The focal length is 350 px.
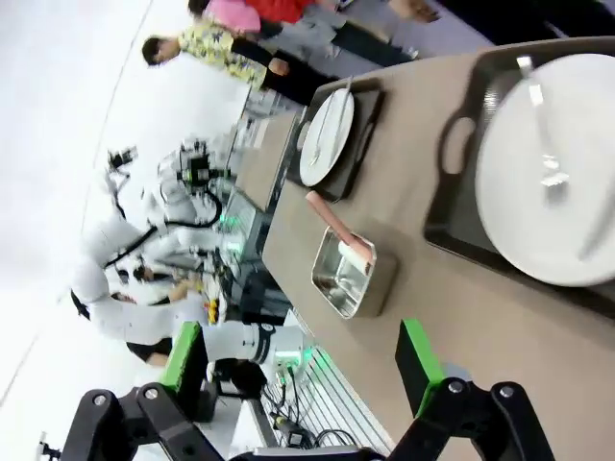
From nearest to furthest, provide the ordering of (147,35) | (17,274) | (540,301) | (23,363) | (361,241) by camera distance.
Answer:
(540,301) → (361,241) → (23,363) → (147,35) → (17,274)

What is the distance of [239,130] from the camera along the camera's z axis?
3.751 m

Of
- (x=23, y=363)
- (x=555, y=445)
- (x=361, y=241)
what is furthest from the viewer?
(x=23, y=363)

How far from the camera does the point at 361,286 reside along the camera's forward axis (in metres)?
0.609

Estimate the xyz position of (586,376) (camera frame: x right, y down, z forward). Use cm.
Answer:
(26.0, 13.2, 23.1)

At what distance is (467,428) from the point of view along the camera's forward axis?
0.094 m

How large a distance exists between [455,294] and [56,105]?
4624 millimetres

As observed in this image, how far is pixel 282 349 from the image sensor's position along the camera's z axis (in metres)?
1.002

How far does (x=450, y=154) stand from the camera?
47.6 cm

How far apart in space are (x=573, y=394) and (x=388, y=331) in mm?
304

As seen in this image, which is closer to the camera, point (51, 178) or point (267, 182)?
point (267, 182)

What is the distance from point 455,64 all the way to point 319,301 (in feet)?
1.750

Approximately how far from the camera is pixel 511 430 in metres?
0.079

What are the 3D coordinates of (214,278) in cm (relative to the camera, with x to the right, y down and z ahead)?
(-68.6, 30.5, 247.7)

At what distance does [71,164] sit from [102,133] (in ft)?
1.880

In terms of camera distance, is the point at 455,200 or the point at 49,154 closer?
the point at 455,200

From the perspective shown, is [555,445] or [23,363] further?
[23,363]

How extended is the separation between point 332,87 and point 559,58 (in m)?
0.680

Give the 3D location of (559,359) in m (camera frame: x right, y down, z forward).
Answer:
(0.247, 0.121, 0.264)

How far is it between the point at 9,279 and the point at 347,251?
5.323 metres

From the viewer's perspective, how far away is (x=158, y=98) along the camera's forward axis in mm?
3777

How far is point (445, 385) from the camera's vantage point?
4.00 inches

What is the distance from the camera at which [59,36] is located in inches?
114.41
